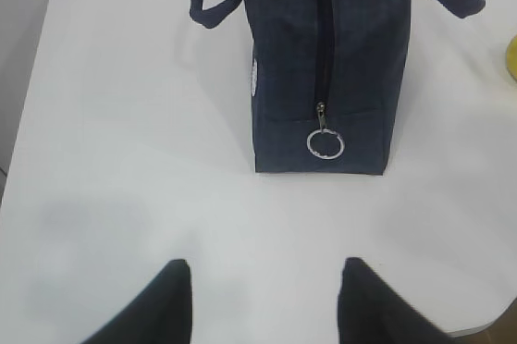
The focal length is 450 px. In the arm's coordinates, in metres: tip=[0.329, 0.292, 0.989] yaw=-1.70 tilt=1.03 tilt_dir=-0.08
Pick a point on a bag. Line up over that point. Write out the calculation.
Bag: pixel (330, 23)
Where the gripper would land: below the image
Gap right in the image ≈ 0.040 m
Gap up in the image ≈ 0.206 m
Image right, in the arm's axes = (cos(yaw), sin(yaw)) = (cos(-1.70), sin(-1.70)) = (-0.129, -0.992)
Image up, in the arm's axes = (-sin(yaw), cos(yaw)) = (0.992, -0.129)
Move = gap right × image right + gap up × image up = 0.040 × (-0.129, -0.992) + 0.206 × (0.992, -0.129) = (0.199, -0.066) m
New position = tip + move = (0.329, 0.292) + (0.199, -0.066) = (0.528, 0.226) m
Length of the move = √(0.199² + (-0.066)²) = 0.210 m
Lined up before the move (within 0.02 m)? 0.210 ≥ 0.02, so no
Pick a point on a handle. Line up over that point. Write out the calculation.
Handle: pixel (463, 1)
Where the gripper would land: below the image
Gap right in the image ≈ 0.136 m
Gap up in the image ≈ 0.242 m
Image right, in the arm's axes = (cos(yaw), sin(yaw)) = (cos(-1.70), sin(-1.70)) = (-0.129, -0.992)
Image up, in the arm's axes = (-sin(yaw), cos(yaw)) = (0.992, -0.129)
Move = gap right × image right + gap up × image up = 0.136 × (-0.129, -0.992) + 0.242 × (0.992, -0.129) = (0.223, -0.166) m
New position = tip + move = (0.329, 0.292) + (0.223, -0.166) = (0.552, 0.126) m
Length of the move = √(0.223² + (-0.166)²) = 0.278 m
Lined up before the move (within 0.02 m)? 0.278 ≥ 0.02, so no
